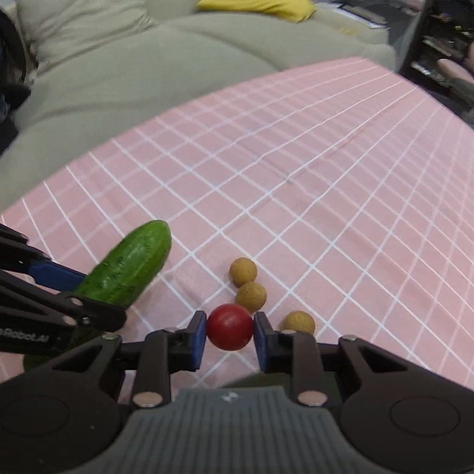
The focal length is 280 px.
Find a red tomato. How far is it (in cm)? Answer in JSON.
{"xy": [229, 326], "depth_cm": 13.3}
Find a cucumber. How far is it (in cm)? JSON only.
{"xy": [129, 270], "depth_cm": 17.0}
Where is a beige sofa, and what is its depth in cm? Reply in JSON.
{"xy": [122, 75], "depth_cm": 48.3}
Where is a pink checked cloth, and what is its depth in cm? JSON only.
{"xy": [310, 187], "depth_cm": 32.9}
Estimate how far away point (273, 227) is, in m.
0.294
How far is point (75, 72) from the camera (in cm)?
49.9
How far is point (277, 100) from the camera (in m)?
0.443
